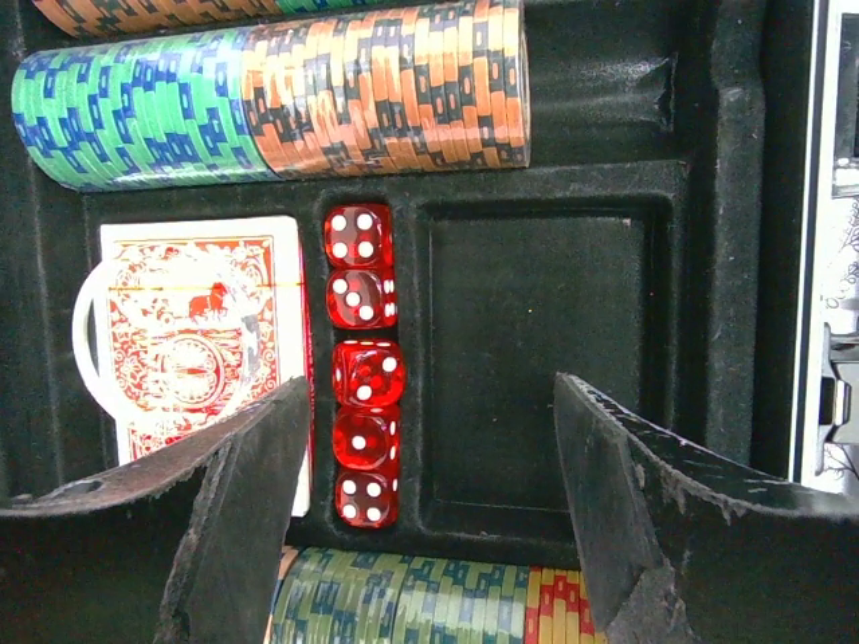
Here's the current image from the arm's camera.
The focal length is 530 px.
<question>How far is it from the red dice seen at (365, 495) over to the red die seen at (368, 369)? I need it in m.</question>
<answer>Approximately 0.038 m.</answer>
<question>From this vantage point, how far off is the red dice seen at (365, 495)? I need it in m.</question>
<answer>It's 0.155 m away.</answer>
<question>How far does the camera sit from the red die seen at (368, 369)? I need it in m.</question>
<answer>Around 0.152 m.</answer>
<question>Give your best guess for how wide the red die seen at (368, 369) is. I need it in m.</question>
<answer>Just about 0.021 m.</answer>
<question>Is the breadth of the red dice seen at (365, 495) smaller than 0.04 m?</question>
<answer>yes</answer>
